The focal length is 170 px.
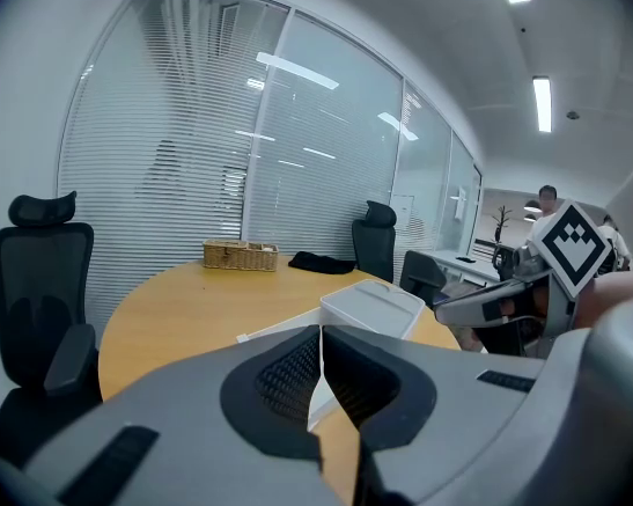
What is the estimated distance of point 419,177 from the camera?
1419 mm

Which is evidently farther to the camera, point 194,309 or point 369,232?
point 369,232

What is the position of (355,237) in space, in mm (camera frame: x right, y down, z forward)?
(238, -90, 1040)

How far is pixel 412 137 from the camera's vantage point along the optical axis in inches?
48.79

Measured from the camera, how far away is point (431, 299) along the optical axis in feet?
4.109

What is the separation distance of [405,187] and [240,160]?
4.270 feet

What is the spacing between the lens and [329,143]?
3.036ft

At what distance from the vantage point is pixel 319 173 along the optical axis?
3.143ft

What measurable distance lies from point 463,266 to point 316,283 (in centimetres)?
149.3

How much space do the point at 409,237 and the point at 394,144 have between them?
2.840ft

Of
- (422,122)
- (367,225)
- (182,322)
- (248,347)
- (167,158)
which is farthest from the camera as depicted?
(422,122)

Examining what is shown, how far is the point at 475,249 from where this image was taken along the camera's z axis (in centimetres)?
296.8

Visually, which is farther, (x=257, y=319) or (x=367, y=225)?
(x=367, y=225)

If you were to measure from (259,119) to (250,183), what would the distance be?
33.4 centimetres

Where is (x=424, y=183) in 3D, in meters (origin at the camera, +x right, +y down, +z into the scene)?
(1.063, -0.674, 1.483)

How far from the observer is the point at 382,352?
0.215 ft

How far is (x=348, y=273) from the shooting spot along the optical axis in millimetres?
842

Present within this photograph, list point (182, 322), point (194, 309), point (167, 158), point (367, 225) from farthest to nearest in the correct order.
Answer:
point (367, 225), point (167, 158), point (194, 309), point (182, 322)

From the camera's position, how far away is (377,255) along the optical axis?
45.87 inches

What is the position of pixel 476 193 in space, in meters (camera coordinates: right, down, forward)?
(2.924, -1.035, 2.422)

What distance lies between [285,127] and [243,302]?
86.3 centimetres

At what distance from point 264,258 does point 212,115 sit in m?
0.731

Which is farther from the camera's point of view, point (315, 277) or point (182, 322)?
point (315, 277)
